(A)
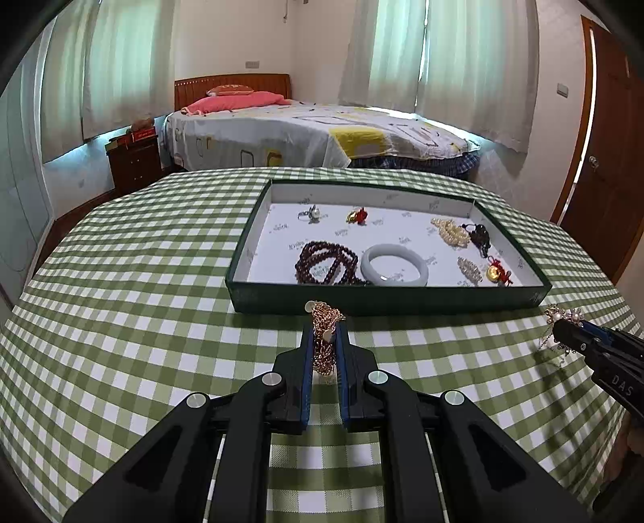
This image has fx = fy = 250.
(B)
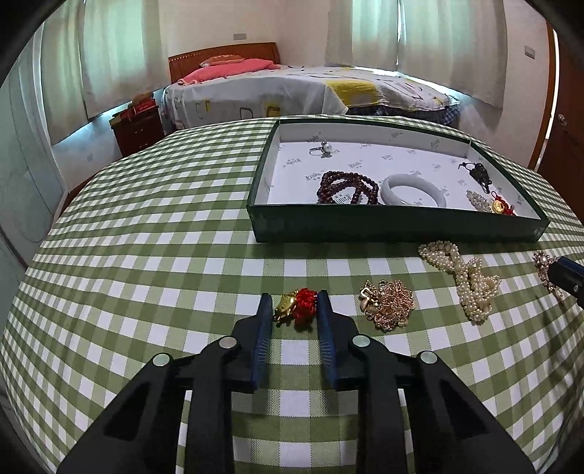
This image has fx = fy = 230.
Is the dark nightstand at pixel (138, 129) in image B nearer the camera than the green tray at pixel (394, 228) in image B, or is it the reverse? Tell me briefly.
The green tray is closer to the camera.
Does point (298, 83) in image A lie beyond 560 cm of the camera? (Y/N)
N
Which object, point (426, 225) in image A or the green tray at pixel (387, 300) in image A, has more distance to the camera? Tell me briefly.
It's point (426, 225) in image A.
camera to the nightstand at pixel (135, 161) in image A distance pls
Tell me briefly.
Estimated at 139.2 cm.
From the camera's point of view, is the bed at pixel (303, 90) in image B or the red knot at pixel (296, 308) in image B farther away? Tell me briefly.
The more distant is the bed.
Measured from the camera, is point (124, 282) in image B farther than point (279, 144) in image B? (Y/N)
N
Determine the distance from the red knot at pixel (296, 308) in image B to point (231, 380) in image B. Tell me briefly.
It's about 6.3 cm.
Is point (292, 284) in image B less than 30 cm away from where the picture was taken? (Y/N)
Y
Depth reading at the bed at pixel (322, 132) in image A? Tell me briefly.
56.3 cm, roughly.
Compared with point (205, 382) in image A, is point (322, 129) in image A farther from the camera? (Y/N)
Y
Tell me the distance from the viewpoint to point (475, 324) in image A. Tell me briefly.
About 19.3 cm from the camera.
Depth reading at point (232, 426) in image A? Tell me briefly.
5.6 cm.
